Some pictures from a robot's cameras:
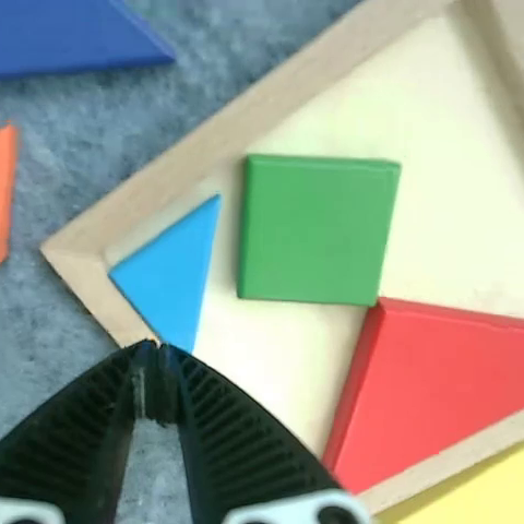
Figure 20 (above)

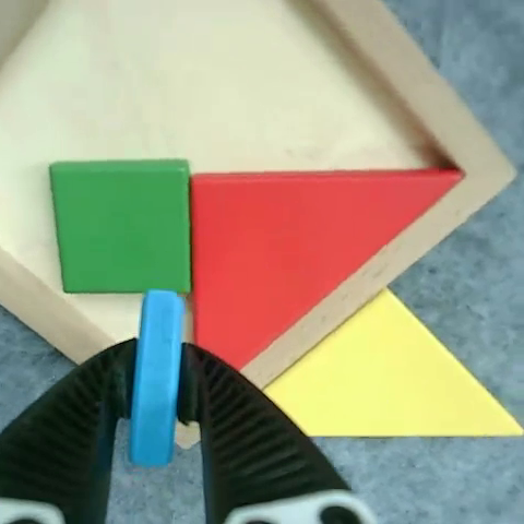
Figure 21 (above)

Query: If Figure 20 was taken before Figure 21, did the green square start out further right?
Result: yes
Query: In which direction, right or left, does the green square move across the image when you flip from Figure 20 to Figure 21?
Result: left
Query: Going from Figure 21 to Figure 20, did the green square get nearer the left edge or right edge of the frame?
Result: right edge
